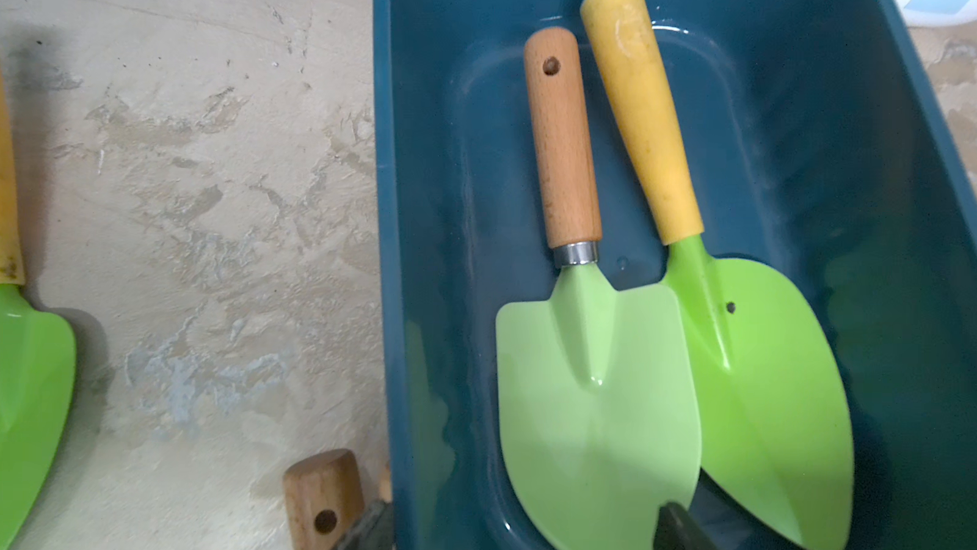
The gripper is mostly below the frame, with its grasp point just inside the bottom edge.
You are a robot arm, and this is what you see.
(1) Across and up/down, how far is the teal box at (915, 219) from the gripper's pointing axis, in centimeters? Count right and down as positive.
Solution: (11.7, -4.9)
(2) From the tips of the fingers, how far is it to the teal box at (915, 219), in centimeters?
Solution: 14.0
